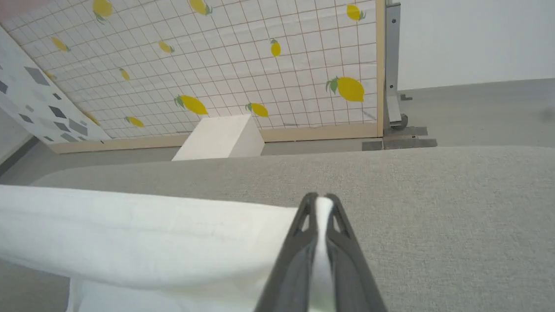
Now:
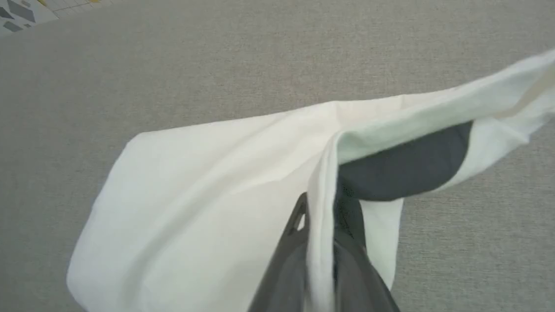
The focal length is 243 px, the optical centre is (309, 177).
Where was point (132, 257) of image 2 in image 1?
out of view
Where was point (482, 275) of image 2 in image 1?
out of view
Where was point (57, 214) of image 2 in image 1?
out of view
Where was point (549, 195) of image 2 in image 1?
out of view
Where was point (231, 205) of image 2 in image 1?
out of view
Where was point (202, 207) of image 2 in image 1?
out of view
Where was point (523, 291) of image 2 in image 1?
out of view
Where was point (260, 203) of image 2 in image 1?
out of view
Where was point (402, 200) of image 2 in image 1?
out of view
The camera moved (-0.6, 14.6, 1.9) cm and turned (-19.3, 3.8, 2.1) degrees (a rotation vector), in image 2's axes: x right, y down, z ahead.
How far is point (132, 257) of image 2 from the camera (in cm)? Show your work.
Match in image 1: out of view, so can't triangulate
Estimated depth: about 18.1 cm
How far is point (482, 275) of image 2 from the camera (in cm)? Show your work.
Match in image 1: out of view, so can't triangulate
Estimated depth: about 14.9 cm
